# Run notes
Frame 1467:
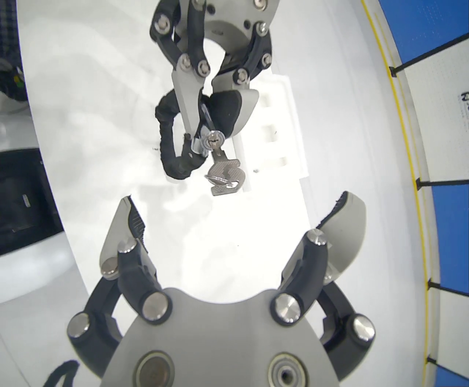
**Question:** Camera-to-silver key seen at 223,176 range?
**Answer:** 4.4 inches

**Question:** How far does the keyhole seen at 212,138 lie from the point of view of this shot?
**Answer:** 5.1 inches

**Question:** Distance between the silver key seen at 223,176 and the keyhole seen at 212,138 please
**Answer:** 1.4 inches

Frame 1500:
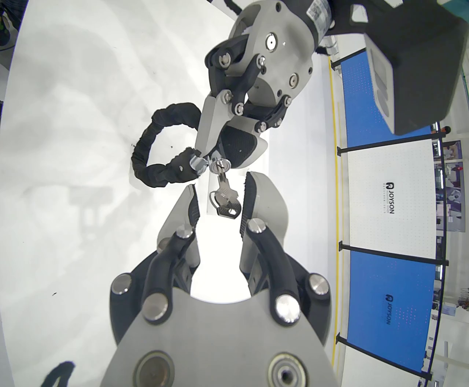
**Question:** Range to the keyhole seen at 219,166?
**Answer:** 5.7 inches

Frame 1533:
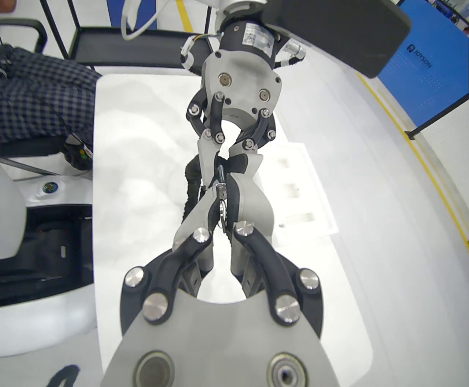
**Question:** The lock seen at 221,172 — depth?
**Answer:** 6.5 inches

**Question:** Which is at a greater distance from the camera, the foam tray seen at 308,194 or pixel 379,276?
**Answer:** Pixel 379,276

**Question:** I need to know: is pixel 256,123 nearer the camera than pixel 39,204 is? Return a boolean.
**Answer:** True

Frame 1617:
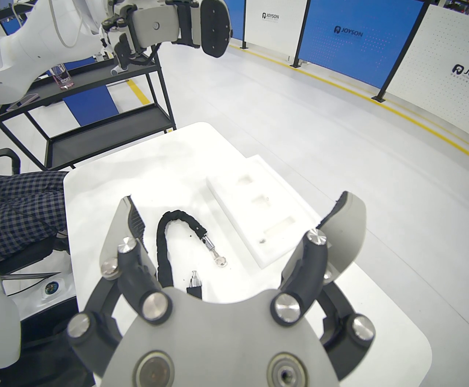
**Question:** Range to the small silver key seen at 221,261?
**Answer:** 16.8 inches

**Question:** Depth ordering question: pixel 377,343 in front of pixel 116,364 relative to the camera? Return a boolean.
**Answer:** False

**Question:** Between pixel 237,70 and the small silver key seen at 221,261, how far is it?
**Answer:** 119.8 inches

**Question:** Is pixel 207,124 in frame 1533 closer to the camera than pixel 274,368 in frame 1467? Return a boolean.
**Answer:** False

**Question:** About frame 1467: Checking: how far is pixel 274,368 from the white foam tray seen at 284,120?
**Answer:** 20.6 inches

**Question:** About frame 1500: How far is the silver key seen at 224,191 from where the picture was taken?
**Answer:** 5.1 inches

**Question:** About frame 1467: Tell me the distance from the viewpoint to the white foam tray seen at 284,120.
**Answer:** 19.2 inches

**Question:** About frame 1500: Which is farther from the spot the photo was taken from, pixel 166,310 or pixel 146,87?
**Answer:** Pixel 146,87

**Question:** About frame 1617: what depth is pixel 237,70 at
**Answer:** 106.3 inches

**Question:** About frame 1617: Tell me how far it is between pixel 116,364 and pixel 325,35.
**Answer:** 134.3 inches

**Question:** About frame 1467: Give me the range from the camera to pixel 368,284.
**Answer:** 63.5 inches

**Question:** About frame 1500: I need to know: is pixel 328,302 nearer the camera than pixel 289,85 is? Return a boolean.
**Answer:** True

